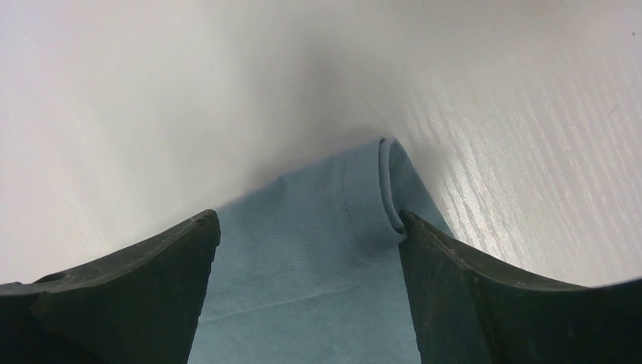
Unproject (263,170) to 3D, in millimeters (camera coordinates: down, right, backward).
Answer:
(-5, -28, -170)

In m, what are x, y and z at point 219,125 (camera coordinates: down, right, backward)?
(-0.029, -0.052, -0.171)

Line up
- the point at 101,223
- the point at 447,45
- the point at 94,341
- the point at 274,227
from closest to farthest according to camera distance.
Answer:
1. the point at 94,341
2. the point at 447,45
3. the point at 274,227
4. the point at 101,223

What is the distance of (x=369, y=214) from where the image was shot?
0.15 metres

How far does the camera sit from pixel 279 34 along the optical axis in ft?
0.52

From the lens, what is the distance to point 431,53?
14.6cm

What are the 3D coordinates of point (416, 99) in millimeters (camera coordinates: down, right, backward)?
(-37, 46, -150)

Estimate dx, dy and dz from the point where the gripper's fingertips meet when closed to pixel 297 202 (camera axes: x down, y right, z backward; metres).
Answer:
(-0.007, -0.004, -0.015)

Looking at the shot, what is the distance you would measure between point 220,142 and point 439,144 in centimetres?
11.0

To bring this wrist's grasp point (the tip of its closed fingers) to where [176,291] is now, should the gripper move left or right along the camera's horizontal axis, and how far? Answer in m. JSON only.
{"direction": "left", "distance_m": 0.041}

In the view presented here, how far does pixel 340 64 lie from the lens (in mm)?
154

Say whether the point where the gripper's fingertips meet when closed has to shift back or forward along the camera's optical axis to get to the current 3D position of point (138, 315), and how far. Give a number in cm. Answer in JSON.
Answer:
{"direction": "back", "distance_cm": 6.4}

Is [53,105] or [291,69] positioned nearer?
[291,69]

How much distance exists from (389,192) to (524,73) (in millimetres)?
78

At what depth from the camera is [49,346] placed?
0.198ft

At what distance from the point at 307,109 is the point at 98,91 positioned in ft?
0.40

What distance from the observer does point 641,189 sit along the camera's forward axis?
13.9 cm

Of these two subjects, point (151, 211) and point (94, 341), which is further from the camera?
point (151, 211)

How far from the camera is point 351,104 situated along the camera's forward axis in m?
0.16

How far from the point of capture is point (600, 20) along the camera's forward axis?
13.2 centimetres

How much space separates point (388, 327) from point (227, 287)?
0.09 metres

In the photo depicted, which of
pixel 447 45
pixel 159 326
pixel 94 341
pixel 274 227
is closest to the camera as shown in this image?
pixel 94 341

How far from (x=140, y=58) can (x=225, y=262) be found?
119 millimetres

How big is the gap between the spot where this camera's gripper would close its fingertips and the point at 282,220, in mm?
22

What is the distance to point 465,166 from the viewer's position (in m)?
0.15

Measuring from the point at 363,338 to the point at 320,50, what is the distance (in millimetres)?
150

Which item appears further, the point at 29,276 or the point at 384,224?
the point at 29,276
